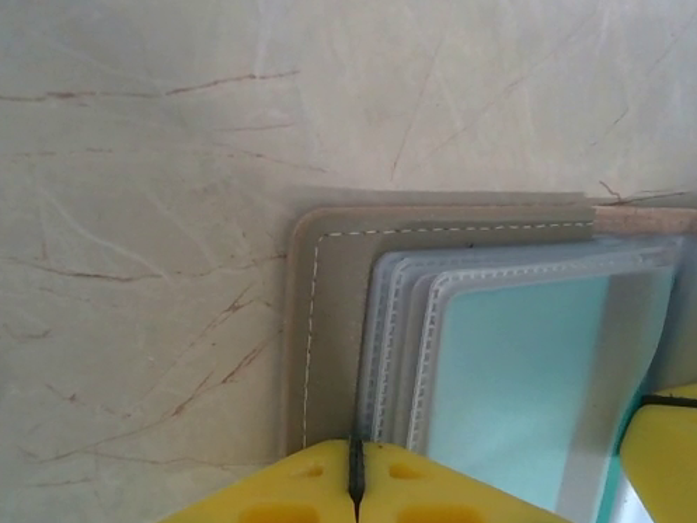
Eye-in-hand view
Compare the depth of pixel 101,389 and pixel 613,122; which is closer to the camera?
[A] pixel 101,389
[B] pixel 613,122
[A] pixel 101,389

Say the depth of pixel 41,56.
[A] 0.9 inches
[B] 2.5 inches
[C] 1.5 inches
[B] 2.5 inches

How far off is pixel 35,300 from whoever took this picture?
[A] 6.0 inches
[B] 2.8 inches
[B] 2.8 inches

what depth is pixel 572,37 at
[A] 2.3 inches
[B] 3.5 inches
[C] 1.4 inches
[D] 0.9 inches
[B] 3.5 inches

Guess how far pixel 101,401 is from the lens.
[A] 4.4 inches
[B] 3.1 inches
[C] 2.2 inches
[B] 3.1 inches

What is the distance between the camera and pixel 97,393?
[A] 5.6 inches
[B] 3.1 inches
[B] 3.1 inches

